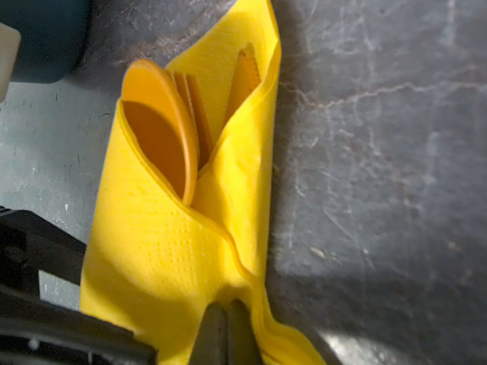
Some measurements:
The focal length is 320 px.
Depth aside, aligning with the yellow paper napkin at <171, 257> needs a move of two centimetres to the left and two centimetres up.
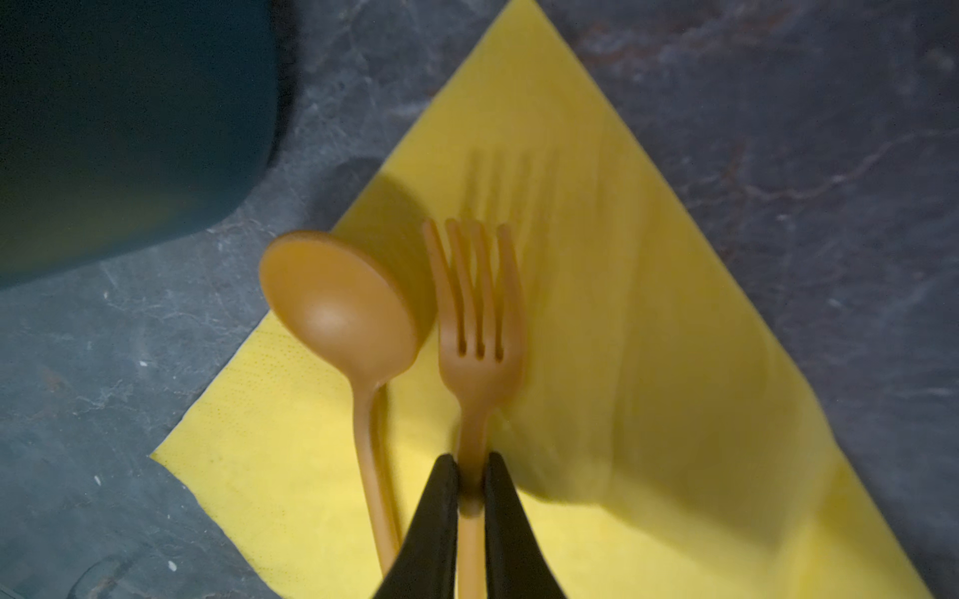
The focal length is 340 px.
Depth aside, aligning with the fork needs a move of zero centimetres to the right and five centimetres up.
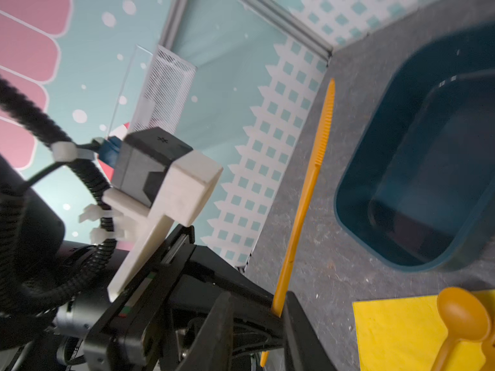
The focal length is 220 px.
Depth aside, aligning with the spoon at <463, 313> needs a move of nineteen centimetres to the right and ten centimetres down.
